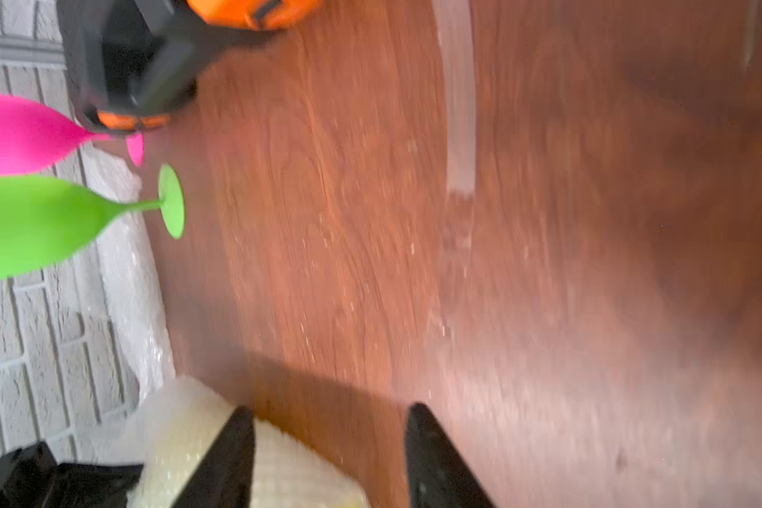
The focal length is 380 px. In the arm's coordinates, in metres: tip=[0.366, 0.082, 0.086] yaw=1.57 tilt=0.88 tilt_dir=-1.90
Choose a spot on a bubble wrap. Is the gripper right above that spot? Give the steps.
Bubble wrap: pixel (300, 491)
Going straight down, the gripper lands at: (489, 327)
Error right in the picture: about -0.081 m
Error up in the picture: about -0.113 m
Picture right, in the arm's axes = (cos(yaw), sin(yaw)) = (cos(1.57), sin(1.57)) = (0.001, 1.000)
Picture up, in the arm's axes = (-sin(yaw), cos(yaw)) = (-1.000, 0.001)
Move = error right * picture right + error up * picture up = -0.081 * (0.001, 1.000) + (-0.113) * (-1.000, 0.001) = (0.113, -0.081) m
Target = tip + move = (0.366, 0.082) + (0.113, -0.081) = (0.479, 0.001) m
Distance to move = sqrt(0.113^2 + (-0.081)^2) = 0.139 m
Lined up (within 0.02 m)? 0.139 >= 0.02, so no
